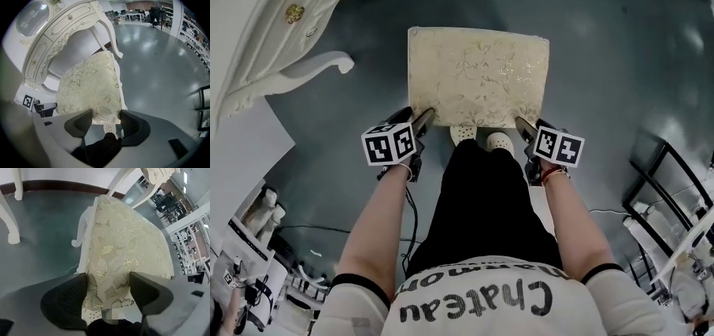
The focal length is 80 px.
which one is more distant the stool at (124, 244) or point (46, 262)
Point (46, 262)
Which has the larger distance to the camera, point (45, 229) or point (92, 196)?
Point (92, 196)
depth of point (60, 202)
Around 49.9 cm
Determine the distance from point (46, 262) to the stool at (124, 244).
Around 46.8 cm
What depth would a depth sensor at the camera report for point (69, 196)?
Around 55.7 cm
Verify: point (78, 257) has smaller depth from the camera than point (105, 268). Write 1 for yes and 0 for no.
0
